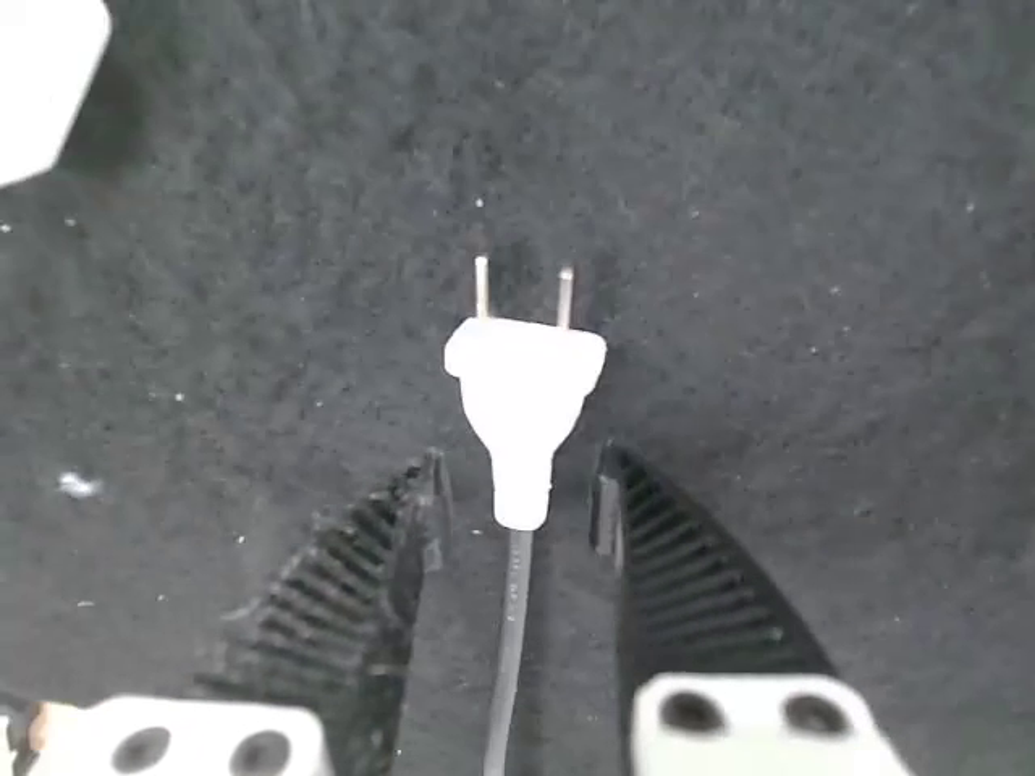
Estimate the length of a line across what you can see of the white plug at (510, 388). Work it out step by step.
Real size ≈ 2.3 cm
Endpoints: (445, 365), (579, 413)
Size in the image = sqrt((579 - 445)^2 + (413 - 365)^2) = 142 px
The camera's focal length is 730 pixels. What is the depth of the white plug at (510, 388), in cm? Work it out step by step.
Depth = focal length * real size / size in the image = 730 * 2.3 / 142 = 11.8 cm
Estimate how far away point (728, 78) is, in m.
0.104
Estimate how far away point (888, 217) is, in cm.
11.2
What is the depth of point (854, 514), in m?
0.138
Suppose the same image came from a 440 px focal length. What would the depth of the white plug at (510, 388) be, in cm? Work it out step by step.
Depth = focal length * real size / size in the image = 440 * 2.3 / 142 = 7.1 cm
